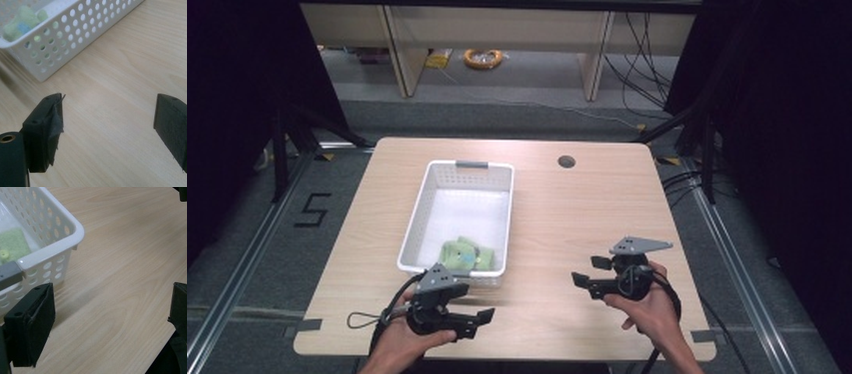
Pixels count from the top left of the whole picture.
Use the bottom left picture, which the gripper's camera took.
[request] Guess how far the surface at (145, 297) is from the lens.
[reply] Approx. 9.0 inches.
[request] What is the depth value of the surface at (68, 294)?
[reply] Approx. 8.0 inches.
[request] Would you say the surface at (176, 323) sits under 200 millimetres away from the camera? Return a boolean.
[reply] True
